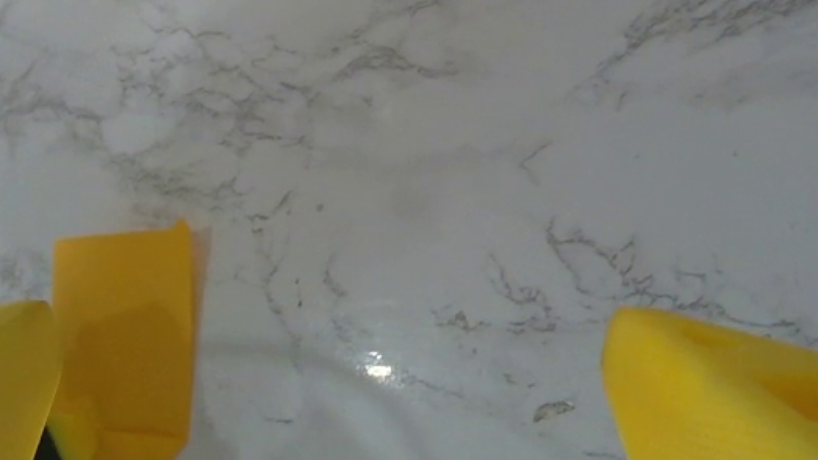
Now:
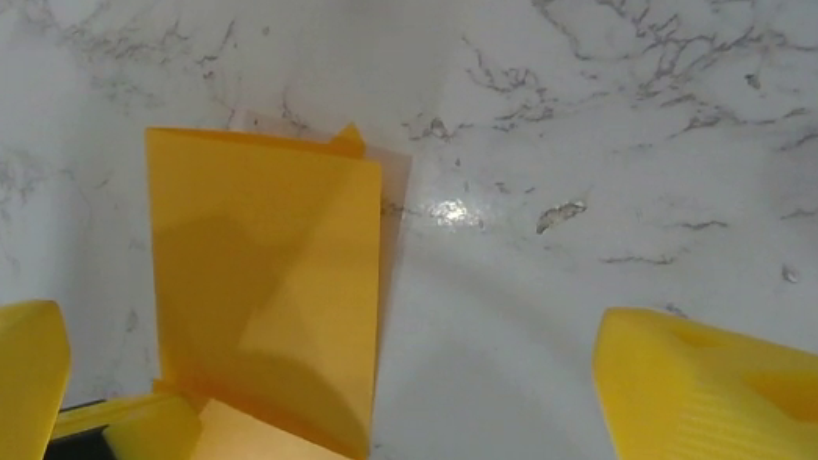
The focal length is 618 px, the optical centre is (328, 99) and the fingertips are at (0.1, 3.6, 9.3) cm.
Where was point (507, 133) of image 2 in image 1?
[517, 336]
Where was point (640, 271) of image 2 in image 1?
out of view
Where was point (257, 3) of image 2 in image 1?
[315, 183]
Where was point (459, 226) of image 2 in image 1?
[469, 404]
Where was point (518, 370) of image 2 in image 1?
out of view
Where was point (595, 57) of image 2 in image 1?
[590, 292]
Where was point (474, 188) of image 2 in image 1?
[486, 375]
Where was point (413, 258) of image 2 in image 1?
[427, 425]
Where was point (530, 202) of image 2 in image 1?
[531, 395]
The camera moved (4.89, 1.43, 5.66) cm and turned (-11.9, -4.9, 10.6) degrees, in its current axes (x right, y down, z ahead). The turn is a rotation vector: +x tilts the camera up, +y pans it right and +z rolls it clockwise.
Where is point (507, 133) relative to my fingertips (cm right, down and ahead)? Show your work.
Match in image 1: (517, 336)
Lens distortion: small
With the camera's turn undone = (517, 336) rotated by (11.9, 4.9, -10.6) degrees = (594, 162)
Shift in x = 594 - 507 = 87 px
Pixels from centre = 594 - 328 = 266 px
Depth = (focal length * move right - pixels from centre * move ahead) / shift = (618 * 4.89 - 266 * 5.66) / 87 = (3022.02 - 1505.56) / 87 = 1516.46 / 87 = 17.4 cm
Right of the camera = (x - centre x) * depth / focal length = (507 - 328) * 17.4 / 618 = 5.0 cm
Down from the camera = (y - centre y) * depth / focal length = (133 - 99) * 17.4 / 618 = 1.0 cm
From the fingertips = (right, down, depth) - fingertips = (5.0, 1.0, 17.4) - (0.1, 3.6, 9.3) = (4.9, -2.6, 8.1) cm
Between the fingers? no
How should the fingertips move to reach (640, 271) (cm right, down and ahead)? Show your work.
Match in image 1: out of view, so can't triangulate
Estimated depth ~ 14.6 cm
Right of the camera = (x - centre x) * depth / focal length = (640 - 328) * 14.6 / 618 = 7.4 cm
Down from the camera = (y - centre y) * depth / focal length = (271 - 99) * 14.6 / 618 = 4.1 cm
From the fingertips = (right, down, depth) - fingertips = (7.4, 4.1, 14.6) - (0.1, 3.6, 9.3) = (7.3, 0.5, 5.3) cm
Between the fingers? no
